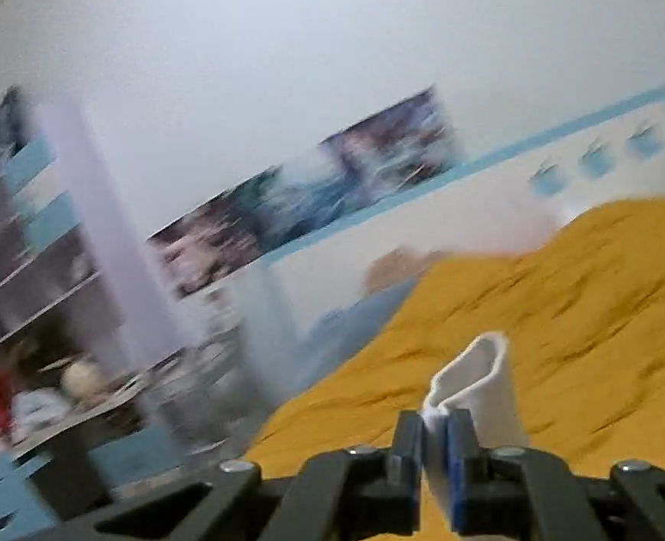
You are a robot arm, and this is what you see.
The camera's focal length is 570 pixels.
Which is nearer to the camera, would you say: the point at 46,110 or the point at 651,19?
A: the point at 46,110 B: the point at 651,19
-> B: the point at 651,19
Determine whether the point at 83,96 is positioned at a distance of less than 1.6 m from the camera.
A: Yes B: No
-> B: No
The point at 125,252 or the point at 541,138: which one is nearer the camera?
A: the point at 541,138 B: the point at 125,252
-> A: the point at 541,138
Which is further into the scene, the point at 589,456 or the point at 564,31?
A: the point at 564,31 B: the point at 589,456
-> A: the point at 564,31
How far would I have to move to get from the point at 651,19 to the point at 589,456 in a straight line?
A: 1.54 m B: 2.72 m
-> A: 1.54 m
